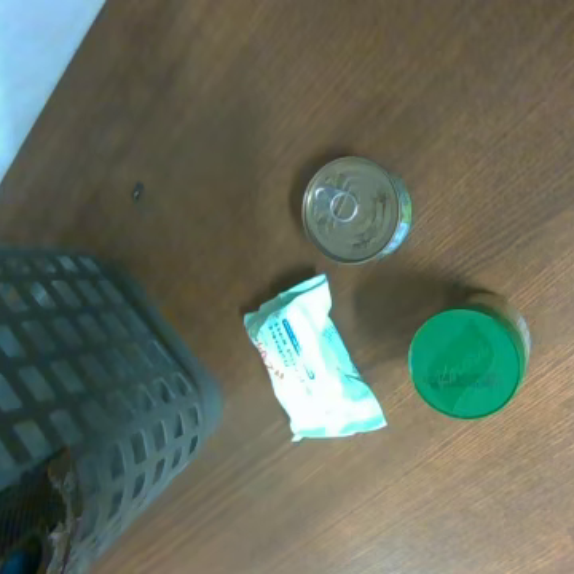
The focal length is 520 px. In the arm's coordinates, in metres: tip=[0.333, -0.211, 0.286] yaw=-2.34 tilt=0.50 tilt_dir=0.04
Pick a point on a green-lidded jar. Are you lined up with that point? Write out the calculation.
Green-lidded jar: pixel (469, 353)
Spot straight below the gripper: (488, 315)
Gap right in the image ≈ -0.010 m
Gap up in the image ≈ -0.022 m
Image right, in the arm's axes = (cos(yaw), sin(yaw)) = (cos(-2.34), sin(-2.34)) = (-0.696, -0.718)
Image up, in the arm's axes = (-sin(yaw), cos(yaw)) = (0.718, -0.696)
Move = gap right × image right + gap up × image up = -0.010 × (-0.696, -0.718) + (-0.022) × (0.718, -0.696) = (-0.009, 0.022) m
Target = tip + move = (0.333, -0.211) + (-0.009, 0.022) = (0.324, -0.189) m
Distance to move = √((-0.009)² + 0.022²) = 0.024 m
Lined up (within 0.02 m)? 0.024 ≥ 0.02, so no
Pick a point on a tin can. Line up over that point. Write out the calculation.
Tin can: pixel (356, 206)
Spot straight below the gripper: (488, 315)
Gap right in the image ≈ -0.099 m
Gap up in the image ≈ 0.066 m
Image right, in the arm's axes = (cos(yaw), sin(yaw)) = (cos(-2.34), sin(-2.34)) = (-0.696, -0.718)
Image up, in the arm's axes = (-sin(yaw), cos(yaw)) = (0.718, -0.696)
Move = gap right × image right + gap up × image up = -0.099 × (-0.696, -0.718) + 0.066 × (0.718, -0.696) = (0.116, 0.025) m
Target = tip + move = (0.333, -0.211) + (0.116, 0.025) = (0.449, -0.186) m
Distance to move = √(0.116² + 0.025²) = 0.119 m
Lined up already (within 0.02 m)? 0.119 ≥ 0.02, so no
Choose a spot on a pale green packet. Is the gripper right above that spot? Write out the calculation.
Pale green packet: pixel (324, 396)
Spot straight below the gripper: (488, 315)
Gap right in the image ≈ -0.121 m
Gap up in the image ≈ -0.073 m
Image right, in the arm's axes = (cos(yaw), sin(yaw)) = (cos(-2.34), sin(-2.34)) = (-0.696, -0.718)
Image up, in the arm's axes = (-sin(yaw), cos(yaw)) = (0.718, -0.696)
Move = gap right × image right + gap up × image up = -0.121 × (-0.696, -0.718) + (-0.073) × (0.718, -0.696) = (0.032, 0.138) m
Target = tip + move = (0.333, -0.211) + (0.032, 0.138) = (0.365, -0.073) m
Distance to move = √(0.032² + 0.138²) = 0.142 m
Lined up (within 0.02 m)? 0.142 ≥ 0.02, so no
